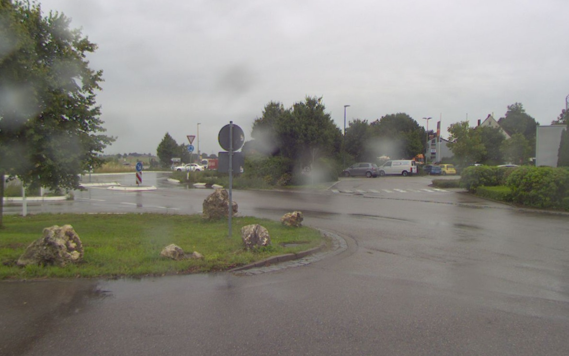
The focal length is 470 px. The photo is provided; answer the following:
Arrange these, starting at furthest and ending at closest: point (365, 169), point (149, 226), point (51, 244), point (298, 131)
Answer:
point (365, 169)
point (298, 131)
point (149, 226)
point (51, 244)

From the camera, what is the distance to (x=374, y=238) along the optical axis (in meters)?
10.4

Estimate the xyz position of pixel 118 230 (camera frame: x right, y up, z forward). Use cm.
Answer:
(-392, -120, 1088)

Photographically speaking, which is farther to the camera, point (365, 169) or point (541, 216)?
point (365, 169)

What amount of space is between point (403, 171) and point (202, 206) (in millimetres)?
48837

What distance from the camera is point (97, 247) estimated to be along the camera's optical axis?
7.72m

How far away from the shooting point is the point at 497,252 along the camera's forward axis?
8.93 m

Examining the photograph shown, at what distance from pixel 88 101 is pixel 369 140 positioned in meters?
50.8

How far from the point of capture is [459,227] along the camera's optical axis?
1246 centimetres

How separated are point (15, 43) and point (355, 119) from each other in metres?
53.7

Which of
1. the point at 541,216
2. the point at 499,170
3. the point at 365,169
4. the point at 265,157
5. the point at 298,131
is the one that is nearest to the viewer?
the point at 541,216

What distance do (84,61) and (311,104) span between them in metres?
25.8

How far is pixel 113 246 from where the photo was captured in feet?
26.7

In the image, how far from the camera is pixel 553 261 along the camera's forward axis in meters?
8.32

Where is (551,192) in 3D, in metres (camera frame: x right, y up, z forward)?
(11.03, -0.56, 20.66)

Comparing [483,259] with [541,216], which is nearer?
[483,259]

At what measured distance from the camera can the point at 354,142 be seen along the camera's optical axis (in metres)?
60.3

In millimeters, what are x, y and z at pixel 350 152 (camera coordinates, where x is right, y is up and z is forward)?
(8363, 3126, 61017)

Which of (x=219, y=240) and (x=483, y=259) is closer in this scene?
(x=483, y=259)

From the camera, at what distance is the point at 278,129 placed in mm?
34448

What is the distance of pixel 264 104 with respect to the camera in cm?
4141

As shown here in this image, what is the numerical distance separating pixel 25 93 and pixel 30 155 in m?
1.79

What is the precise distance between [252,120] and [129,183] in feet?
48.8
